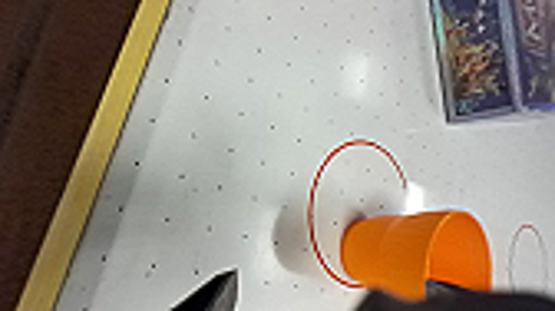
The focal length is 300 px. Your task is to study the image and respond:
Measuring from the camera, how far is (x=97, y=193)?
5.71 inches

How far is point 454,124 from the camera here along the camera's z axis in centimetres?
33.4

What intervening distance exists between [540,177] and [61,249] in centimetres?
60.8

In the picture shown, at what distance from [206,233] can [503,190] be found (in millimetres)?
404

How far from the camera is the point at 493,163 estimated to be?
38.8cm

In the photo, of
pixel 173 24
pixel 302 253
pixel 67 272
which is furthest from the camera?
pixel 302 253

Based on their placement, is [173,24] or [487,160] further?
[487,160]

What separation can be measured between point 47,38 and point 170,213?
0.924 meters

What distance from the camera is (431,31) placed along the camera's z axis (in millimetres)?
336

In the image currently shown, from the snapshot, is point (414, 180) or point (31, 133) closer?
point (414, 180)

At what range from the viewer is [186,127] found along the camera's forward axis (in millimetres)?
180

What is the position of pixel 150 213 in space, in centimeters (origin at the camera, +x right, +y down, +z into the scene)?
(-7.0, 3.2, 16.5)

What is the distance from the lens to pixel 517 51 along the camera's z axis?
28.6 centimetres

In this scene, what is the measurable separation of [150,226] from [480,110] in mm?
322

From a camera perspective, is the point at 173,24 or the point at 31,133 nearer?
the point at 173,24

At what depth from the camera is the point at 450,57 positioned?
1.069 ft

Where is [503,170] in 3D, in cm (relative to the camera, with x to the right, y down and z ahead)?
(30.3, 2.0, 40.1)

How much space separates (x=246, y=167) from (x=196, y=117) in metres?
0.045

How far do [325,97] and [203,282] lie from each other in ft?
0.530

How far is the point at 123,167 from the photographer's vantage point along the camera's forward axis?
0.526 feet

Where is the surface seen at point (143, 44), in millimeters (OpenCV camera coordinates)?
(-69, -57, 154)

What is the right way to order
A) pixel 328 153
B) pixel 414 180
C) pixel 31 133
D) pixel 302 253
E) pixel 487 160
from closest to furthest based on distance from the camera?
pixel 302 253, pixel 328 153, pixel 414 180, pixel 487 160, pixel 31 133

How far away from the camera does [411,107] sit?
0.995 ft
